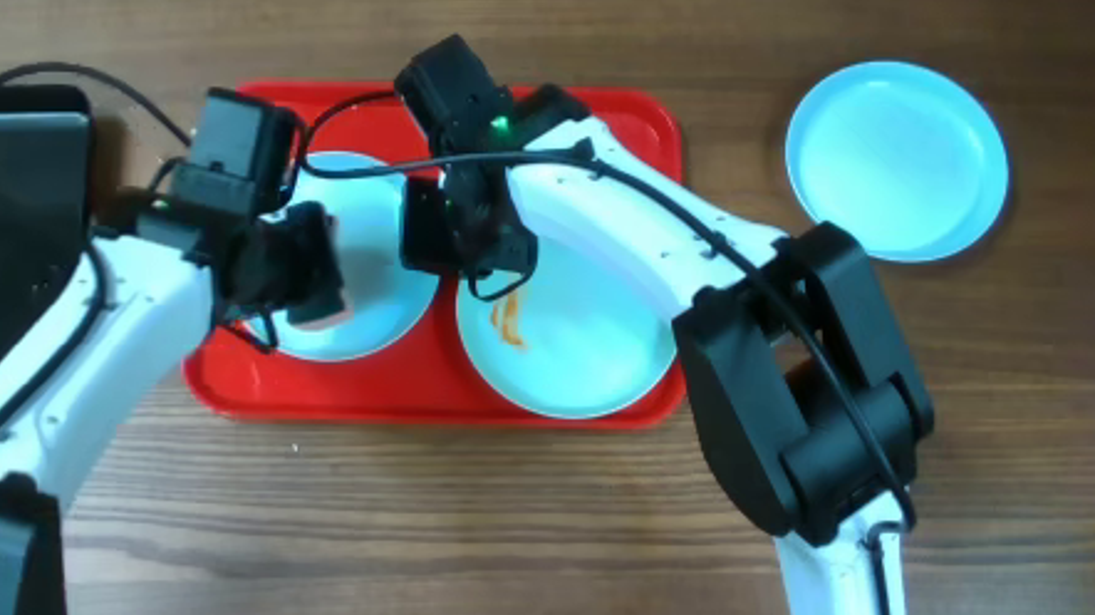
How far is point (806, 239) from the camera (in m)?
0.52
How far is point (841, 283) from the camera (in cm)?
50.7
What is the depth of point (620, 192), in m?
0.59
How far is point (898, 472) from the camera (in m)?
0.54
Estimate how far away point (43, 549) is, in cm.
43.3
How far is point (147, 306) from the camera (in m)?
0.55
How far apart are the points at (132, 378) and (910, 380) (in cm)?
36.5
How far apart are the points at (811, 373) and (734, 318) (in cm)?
6.9
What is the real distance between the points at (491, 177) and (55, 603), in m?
0.35
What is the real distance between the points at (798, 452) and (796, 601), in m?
0.16
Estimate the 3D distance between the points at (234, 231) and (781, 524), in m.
0.32
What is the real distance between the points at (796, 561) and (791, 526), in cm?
8.0
